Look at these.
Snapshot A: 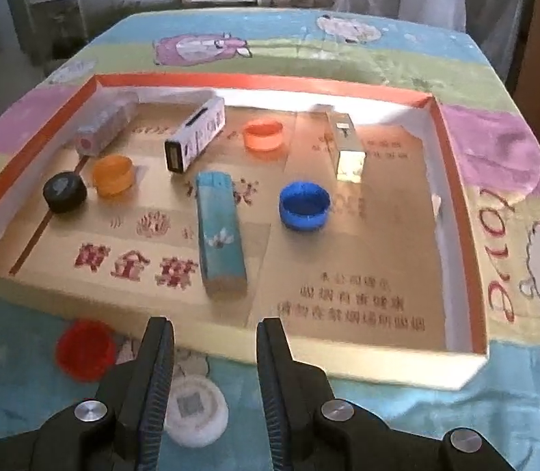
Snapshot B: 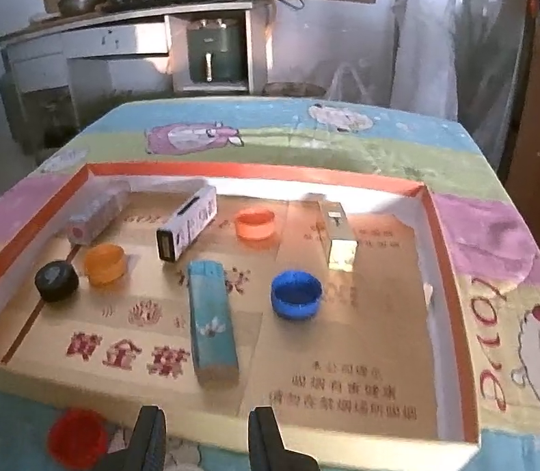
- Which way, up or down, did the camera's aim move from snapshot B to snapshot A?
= down
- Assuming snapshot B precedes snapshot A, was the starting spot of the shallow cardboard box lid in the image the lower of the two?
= yes
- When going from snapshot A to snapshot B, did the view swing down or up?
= up
